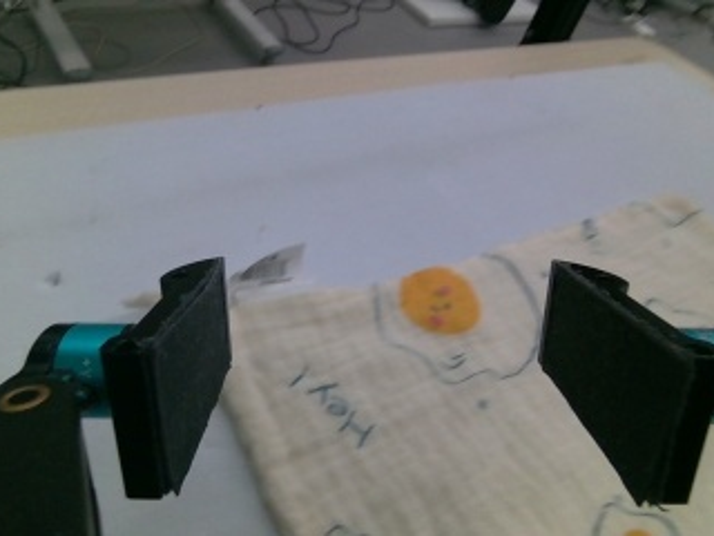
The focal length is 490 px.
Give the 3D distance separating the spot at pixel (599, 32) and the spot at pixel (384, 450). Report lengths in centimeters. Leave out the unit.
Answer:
280
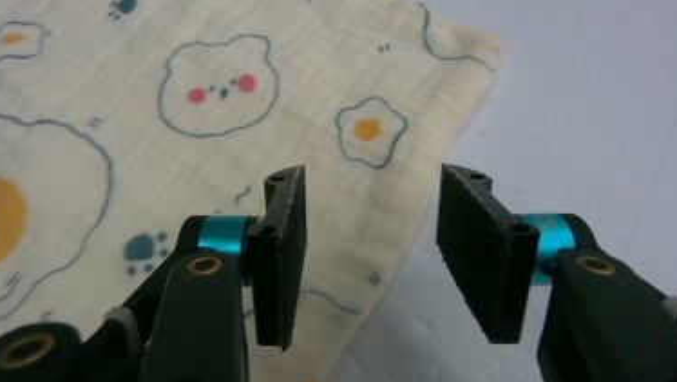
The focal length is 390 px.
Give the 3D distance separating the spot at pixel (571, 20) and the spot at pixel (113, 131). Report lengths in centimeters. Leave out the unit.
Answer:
21
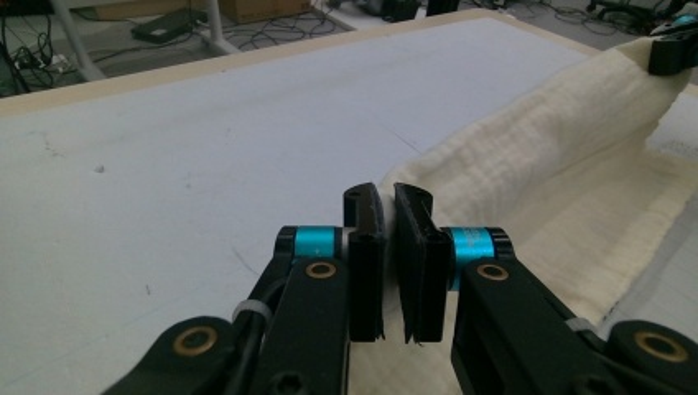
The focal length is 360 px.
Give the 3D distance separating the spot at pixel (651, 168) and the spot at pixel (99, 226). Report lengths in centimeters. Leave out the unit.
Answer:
37
